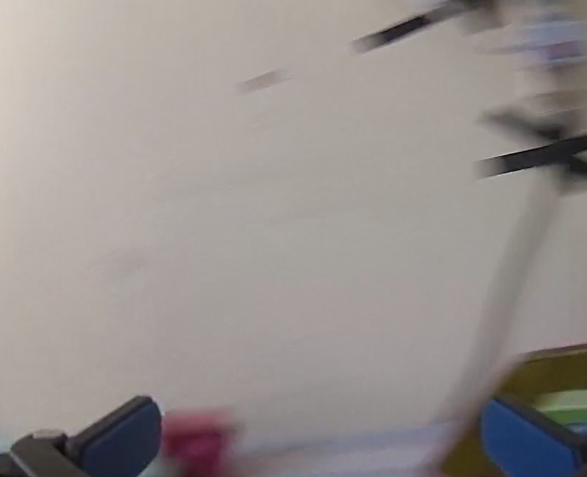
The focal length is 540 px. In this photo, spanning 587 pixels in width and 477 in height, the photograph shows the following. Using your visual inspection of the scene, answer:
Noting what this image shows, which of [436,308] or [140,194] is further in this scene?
[140,194]

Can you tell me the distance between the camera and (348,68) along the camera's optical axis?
21.73 inches

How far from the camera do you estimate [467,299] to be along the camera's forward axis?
51.6 cm

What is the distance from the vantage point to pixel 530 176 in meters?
0.503

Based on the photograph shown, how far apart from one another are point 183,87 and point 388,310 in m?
0.341

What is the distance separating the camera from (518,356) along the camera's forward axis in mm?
500

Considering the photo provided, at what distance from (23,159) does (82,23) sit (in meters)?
0.197

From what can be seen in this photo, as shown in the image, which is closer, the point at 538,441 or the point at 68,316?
the point at 538,441

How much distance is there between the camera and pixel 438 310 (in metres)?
0.523

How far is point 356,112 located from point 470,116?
0.118 metres

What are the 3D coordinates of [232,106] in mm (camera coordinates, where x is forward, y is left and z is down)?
(582, 68, -147)

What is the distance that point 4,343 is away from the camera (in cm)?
66.2

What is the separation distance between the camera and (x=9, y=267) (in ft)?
2.162

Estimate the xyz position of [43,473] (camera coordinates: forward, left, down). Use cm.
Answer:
(7.3, 4.0, 3.6)

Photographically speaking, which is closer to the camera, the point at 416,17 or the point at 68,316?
the point at 416,17

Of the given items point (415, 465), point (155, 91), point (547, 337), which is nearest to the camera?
point (415, 465)

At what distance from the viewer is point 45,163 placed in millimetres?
645

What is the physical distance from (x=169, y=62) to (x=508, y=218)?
41.9 centimetres

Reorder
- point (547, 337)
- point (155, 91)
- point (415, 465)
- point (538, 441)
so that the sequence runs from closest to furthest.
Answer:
point (538, 441) → point (415, 465) → point (547, 337) → point (155, 91)

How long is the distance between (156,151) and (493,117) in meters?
0.374

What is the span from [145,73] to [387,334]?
16.22 inches

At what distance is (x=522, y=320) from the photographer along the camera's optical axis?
1.643 feet

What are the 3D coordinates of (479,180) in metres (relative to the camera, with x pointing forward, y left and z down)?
(0.517, -0.186, -0.060)
